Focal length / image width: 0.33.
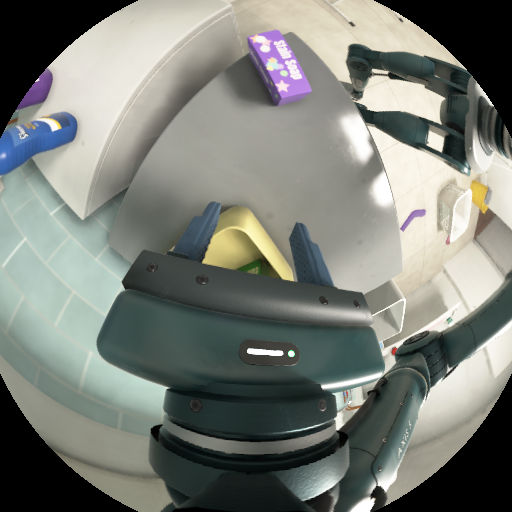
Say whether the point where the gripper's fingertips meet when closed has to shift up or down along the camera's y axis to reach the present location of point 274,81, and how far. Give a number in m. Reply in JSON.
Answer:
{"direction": "up", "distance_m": 0.142}

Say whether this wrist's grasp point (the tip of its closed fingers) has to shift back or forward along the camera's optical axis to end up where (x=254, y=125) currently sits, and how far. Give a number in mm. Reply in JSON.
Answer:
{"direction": "forward", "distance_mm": 32}

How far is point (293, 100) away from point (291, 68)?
5.4 centimetres

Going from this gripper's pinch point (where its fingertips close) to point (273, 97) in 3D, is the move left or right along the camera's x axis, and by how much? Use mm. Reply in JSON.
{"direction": "right", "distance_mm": 21}

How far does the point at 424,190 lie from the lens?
2.964 ft

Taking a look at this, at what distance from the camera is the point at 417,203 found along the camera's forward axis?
1.00 meters

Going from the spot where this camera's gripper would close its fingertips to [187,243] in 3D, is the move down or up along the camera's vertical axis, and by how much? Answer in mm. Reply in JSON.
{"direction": "down", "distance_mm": 24}

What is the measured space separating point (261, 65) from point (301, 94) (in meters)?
0.06

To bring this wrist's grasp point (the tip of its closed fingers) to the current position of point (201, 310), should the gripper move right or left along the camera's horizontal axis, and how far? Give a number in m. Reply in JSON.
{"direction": "left", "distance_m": 0.018}

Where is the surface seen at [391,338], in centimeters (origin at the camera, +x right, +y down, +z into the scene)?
(206.0, 125.4, 177.9)

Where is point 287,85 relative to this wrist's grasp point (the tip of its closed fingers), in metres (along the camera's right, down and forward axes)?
(0.031, -0.139, -0.044)

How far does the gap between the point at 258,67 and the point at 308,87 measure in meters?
0.08

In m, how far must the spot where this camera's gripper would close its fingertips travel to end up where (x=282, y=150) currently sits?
0.13

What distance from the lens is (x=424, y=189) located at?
2.945ft

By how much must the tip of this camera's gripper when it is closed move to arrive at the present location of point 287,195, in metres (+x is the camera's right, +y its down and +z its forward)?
(0.048, -0.064, 0.101)

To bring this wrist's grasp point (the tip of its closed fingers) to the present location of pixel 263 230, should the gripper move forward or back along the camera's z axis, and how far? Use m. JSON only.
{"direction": "forward", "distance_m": 0.132}

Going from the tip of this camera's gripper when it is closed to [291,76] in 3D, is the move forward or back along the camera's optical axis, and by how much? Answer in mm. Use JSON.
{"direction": "back", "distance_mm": 52}

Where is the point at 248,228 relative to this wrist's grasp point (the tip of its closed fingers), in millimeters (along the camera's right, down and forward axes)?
(-11, -6, 74)

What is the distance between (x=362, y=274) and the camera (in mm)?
368

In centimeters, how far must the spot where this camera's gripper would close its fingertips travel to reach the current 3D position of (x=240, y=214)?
9.5
